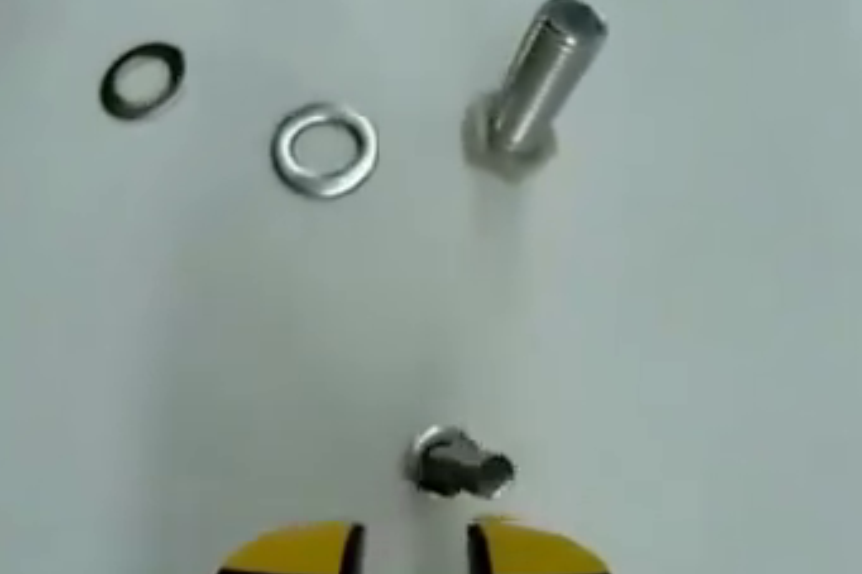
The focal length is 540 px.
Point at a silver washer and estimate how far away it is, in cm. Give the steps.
Location: (304, 178)
Edge pixels: (274, 151), (375, 151)
Apparent span = 375 - 274 = 101 px
True span ≈ 3.3 cm
Depth = focal length * true span / apparent span = 540 * 3.3 / 101 = 17.6 cm
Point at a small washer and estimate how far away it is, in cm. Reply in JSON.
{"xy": [163, 51], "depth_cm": 17.5}
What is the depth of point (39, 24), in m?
0.18
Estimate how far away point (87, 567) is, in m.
0.13
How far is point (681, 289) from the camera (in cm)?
17.2
